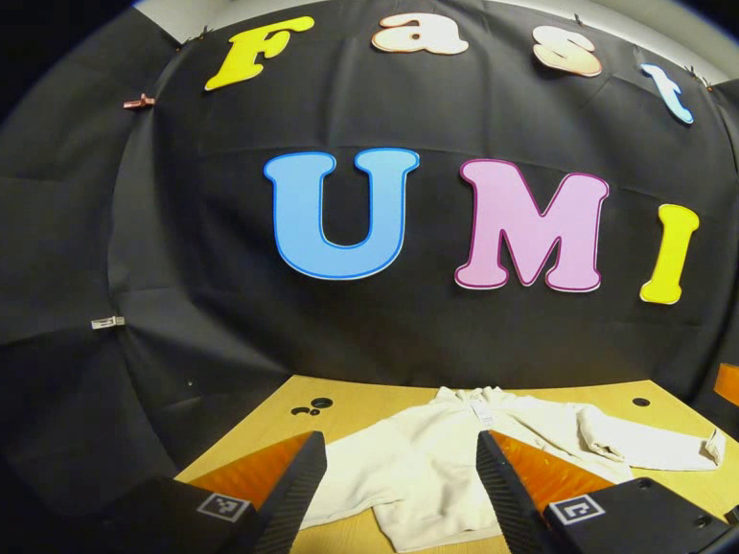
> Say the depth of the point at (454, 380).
About 711 millimetres.
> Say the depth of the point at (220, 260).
About 740 millimetres.
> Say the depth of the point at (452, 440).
About 497 millimetres.
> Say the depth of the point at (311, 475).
About 113 millimetres.
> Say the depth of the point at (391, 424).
About 578 millimetres.
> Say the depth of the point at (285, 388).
About 748 millimetres.
